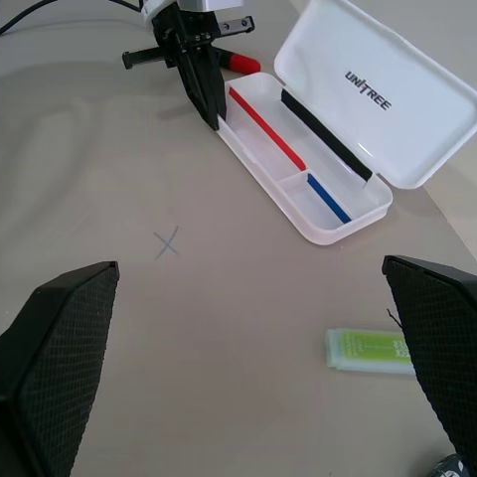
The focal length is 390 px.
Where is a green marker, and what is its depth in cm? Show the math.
Pixel: (354, 350)
Endpoints: (369, 370), (371, 331)
Size in pixels = sqrt((371 - 369)**2 + (370 - 331)**2) = 39 px
Real size ~ 2.6 cm
Depth = focal length * real size / size in pixels = 390 * 2.6 / 39 = 26.0 cm
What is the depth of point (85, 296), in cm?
8.0
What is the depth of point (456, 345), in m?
0.073
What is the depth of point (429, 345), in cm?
8.2
